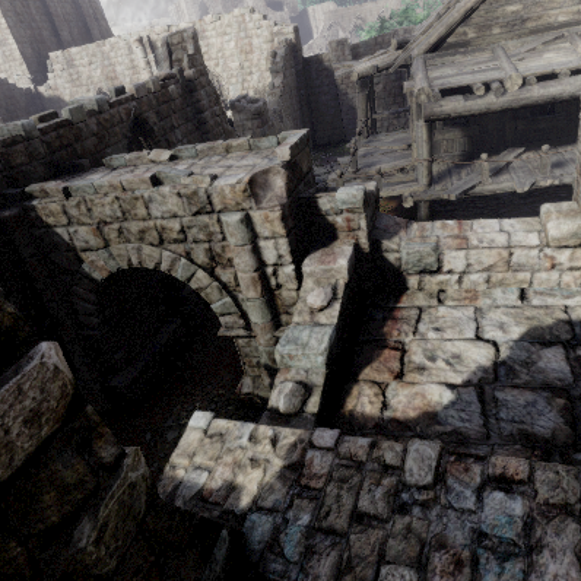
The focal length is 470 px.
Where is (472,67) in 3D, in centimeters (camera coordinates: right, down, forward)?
(498, -608, 1227)

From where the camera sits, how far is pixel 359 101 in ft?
61.2

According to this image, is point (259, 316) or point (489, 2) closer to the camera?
point (259, 316)

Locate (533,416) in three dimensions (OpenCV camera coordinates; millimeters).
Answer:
(2972, 1531, 5617)

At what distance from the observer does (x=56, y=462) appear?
2.37m

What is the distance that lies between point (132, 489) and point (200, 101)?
51.1ft

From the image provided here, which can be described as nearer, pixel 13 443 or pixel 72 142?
pixel 13 443

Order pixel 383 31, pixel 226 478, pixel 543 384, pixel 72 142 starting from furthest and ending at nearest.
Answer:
pixel 383 31, pixel 72 142, pixel 543 384, pixel 226 478

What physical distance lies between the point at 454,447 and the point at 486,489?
2042 millimetres

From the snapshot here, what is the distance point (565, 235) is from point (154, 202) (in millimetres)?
6690

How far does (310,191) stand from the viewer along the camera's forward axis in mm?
8485

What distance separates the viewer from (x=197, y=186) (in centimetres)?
745

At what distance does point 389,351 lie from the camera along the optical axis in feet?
23.8

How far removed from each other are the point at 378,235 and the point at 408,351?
7.43ft

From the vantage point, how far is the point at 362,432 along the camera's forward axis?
602 cm

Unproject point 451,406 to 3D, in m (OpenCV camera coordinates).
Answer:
(2.11, 1.50, 6.04)

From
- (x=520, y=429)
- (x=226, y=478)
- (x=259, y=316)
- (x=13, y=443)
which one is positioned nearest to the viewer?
(x=13, y=443)

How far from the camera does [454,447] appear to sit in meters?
5.52

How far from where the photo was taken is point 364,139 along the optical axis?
1912 centimetres

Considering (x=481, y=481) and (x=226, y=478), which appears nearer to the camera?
(x=481, y=481)

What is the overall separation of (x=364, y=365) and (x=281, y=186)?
3.09m

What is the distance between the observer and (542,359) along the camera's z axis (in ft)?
20.9

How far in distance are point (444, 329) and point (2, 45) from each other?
127 ft
